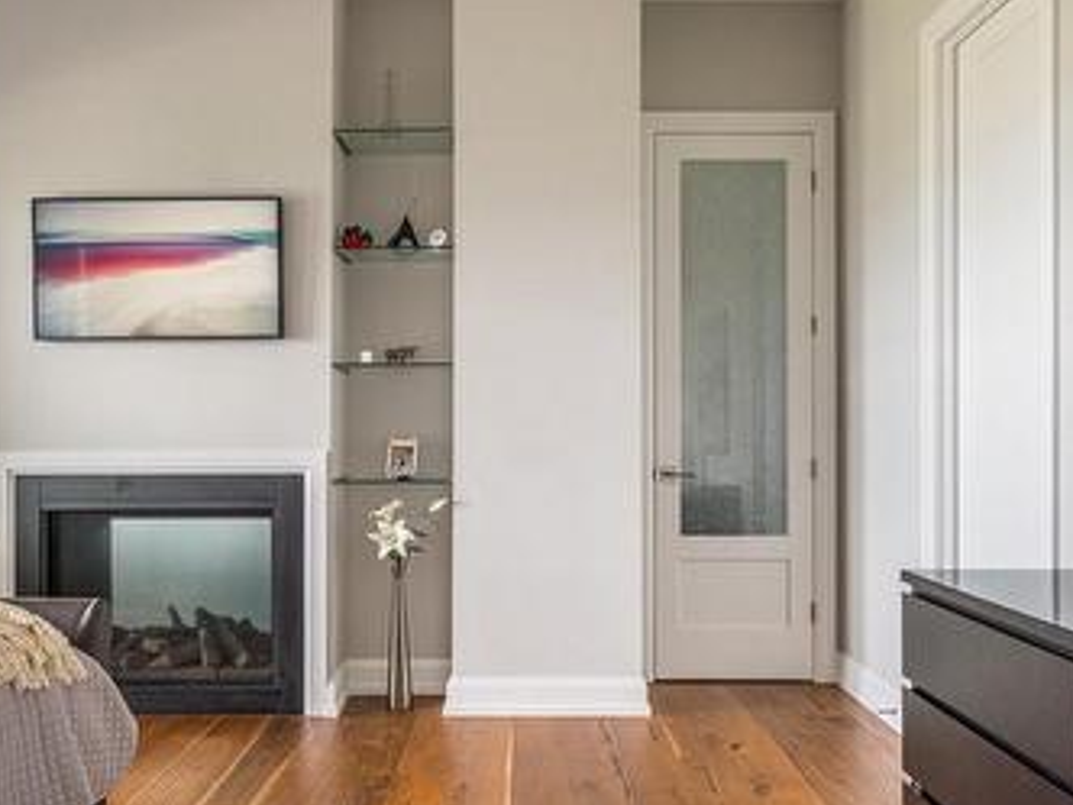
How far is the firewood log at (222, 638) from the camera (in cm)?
443.4
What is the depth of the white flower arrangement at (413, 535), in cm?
443.2
